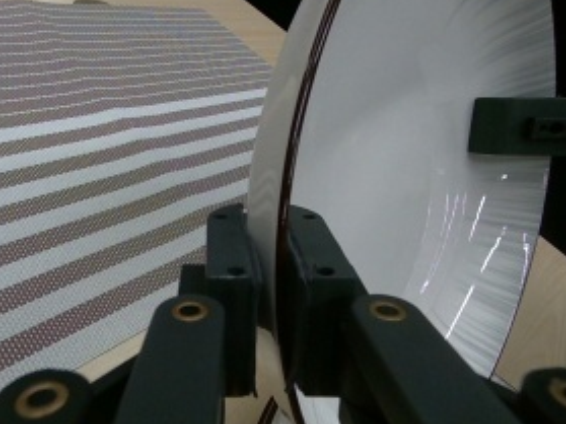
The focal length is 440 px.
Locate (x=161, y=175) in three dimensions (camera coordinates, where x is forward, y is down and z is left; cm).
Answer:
(27.9, -2.4, 7.9)

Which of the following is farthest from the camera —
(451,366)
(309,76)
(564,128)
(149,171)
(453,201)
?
(149,171)

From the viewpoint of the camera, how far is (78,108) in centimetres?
28.7

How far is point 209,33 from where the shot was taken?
18.33 inches

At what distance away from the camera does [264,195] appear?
90 millimetres

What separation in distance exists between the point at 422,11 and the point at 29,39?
295 mm

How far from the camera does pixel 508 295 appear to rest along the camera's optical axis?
0.218 m

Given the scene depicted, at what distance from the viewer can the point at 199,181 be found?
0.292 metres

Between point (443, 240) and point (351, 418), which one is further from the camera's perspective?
point (443, 240)

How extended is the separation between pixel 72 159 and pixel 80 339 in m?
0.119

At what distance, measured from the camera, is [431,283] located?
8.39 inches

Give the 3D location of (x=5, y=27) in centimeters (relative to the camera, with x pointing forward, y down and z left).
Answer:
(31.1, -14.1, 21.2)

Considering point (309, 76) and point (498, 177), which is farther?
point (498, 177)

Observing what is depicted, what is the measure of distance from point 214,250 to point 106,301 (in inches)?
5.52

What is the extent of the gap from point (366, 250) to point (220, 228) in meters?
0.098

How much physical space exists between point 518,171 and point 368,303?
181 millimetres

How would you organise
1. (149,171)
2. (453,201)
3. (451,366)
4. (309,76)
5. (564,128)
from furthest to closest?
(149,171) > (453,201) > (564,128) > (309,76) > (451,366)

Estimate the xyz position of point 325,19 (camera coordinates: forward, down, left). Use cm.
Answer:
(8.5, -3.6, -0.8)

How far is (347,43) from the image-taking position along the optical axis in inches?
5.06

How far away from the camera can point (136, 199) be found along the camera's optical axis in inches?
10.01

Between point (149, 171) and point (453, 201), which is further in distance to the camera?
point (149, 171)

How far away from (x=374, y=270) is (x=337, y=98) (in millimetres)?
81

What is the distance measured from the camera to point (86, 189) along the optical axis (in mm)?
241
